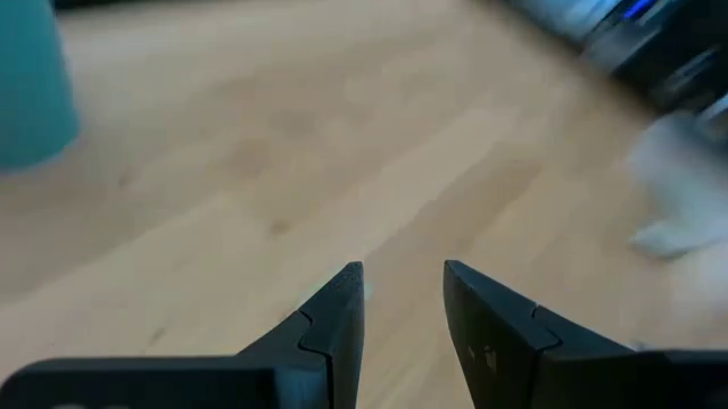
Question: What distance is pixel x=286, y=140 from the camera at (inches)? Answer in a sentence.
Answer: In camera coordinates, pixel x=286, y=140 has a depth of 11.2in.

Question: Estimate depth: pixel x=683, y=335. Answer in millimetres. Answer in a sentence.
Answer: Seen from the camera, pixel x=683, y=335 lies at a depth of 300mm.

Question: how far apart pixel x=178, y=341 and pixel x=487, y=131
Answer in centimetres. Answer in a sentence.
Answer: A straight line from pixel x=178, y=341 to pixel x=487, y=131 would be 32.2cm long.

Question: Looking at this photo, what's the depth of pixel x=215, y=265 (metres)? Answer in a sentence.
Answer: The depth of pixel x=215, y=265 is 0.217m.

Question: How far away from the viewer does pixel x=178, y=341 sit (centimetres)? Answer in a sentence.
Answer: The camera is separated from pixel x=178, y=341 by 18.9cm.

